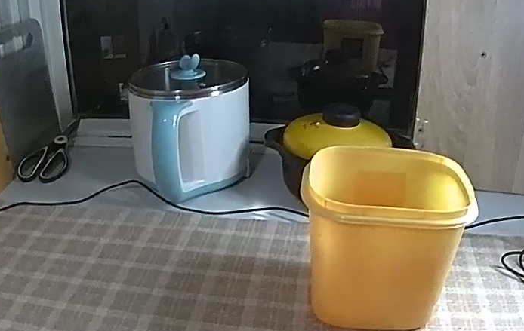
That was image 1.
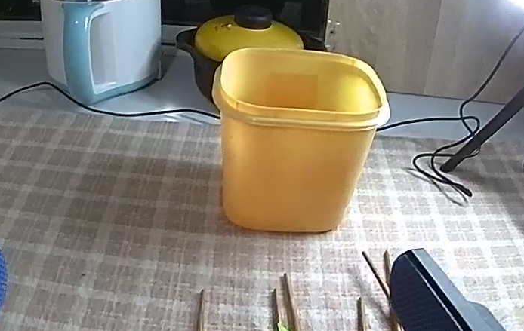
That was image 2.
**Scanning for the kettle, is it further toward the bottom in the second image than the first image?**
no

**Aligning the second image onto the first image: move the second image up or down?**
down

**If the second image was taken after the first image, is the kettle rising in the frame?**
yes

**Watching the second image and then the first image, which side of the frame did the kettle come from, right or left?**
left

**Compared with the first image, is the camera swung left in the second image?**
no

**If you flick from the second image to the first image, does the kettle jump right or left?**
right

